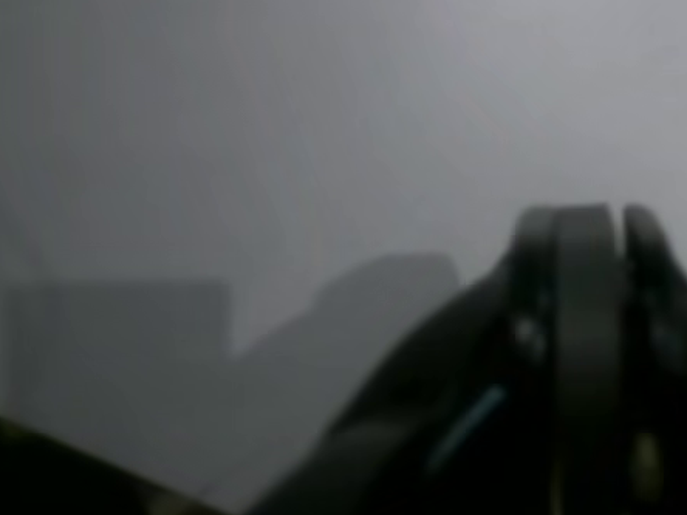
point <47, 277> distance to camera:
8.4 in
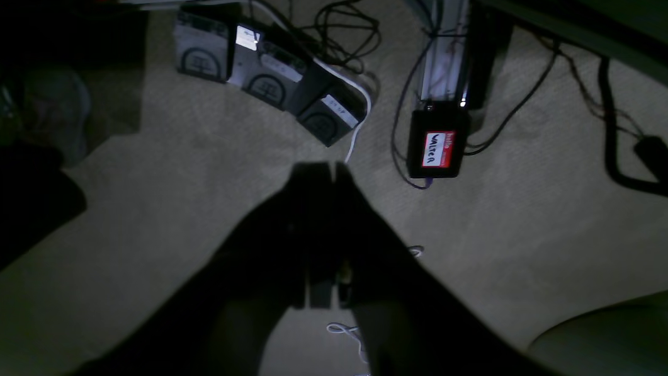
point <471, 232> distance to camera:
36.8 in
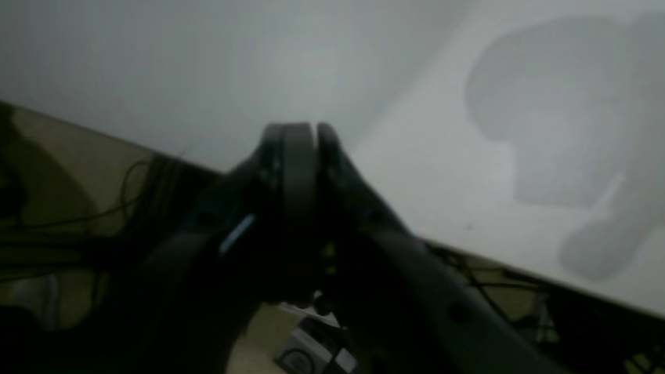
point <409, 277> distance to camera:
2.7 in
